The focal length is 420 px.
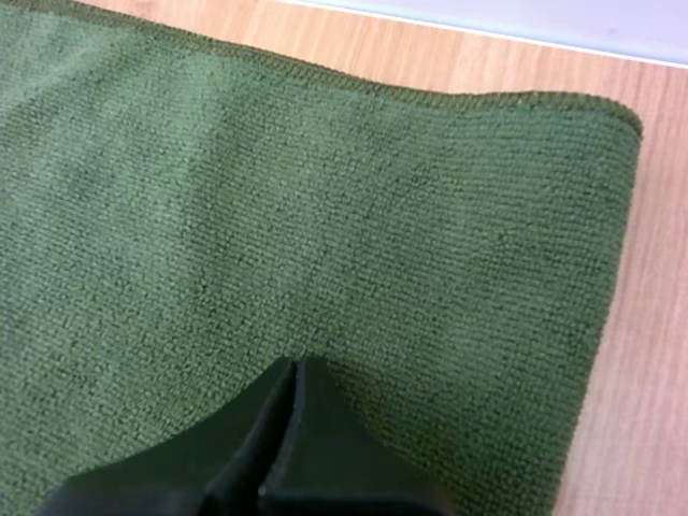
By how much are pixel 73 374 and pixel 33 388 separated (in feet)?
0.046

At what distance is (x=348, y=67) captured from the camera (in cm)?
14.7

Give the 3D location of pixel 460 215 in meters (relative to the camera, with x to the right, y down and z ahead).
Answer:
(0.032, -0.013, 0.120)

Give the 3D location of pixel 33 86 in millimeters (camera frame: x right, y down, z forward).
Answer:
(-126, -70, 165)

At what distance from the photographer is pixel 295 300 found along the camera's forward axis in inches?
4.77

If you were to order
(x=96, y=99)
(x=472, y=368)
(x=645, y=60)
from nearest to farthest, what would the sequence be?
(x=472, y=368), (x=645, y=60), (x=96, y=99)

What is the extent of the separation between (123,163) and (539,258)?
14.2 cm

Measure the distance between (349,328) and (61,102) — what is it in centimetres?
14.5

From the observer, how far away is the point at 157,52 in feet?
0.524

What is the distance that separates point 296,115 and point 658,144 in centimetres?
11.4

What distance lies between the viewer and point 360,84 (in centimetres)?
14.1

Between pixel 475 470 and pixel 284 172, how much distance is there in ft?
0.336

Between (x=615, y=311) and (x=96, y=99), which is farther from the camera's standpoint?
(x=96, y=99)

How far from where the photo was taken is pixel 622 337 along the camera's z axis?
11.5 centimetres

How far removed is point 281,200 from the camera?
0.131 m

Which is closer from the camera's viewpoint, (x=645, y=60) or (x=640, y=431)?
(x=640, y=431)

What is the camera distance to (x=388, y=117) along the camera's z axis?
137 millimetres

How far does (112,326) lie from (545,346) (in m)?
0.125

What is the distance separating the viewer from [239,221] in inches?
5.11

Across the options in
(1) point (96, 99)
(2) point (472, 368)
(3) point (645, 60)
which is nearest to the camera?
(2) point (472, 368)

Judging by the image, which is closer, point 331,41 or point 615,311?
point 615,311

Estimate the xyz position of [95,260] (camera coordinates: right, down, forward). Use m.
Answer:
(-0.083, 0.000, 0.135)

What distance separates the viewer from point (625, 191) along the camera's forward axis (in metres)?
0.112
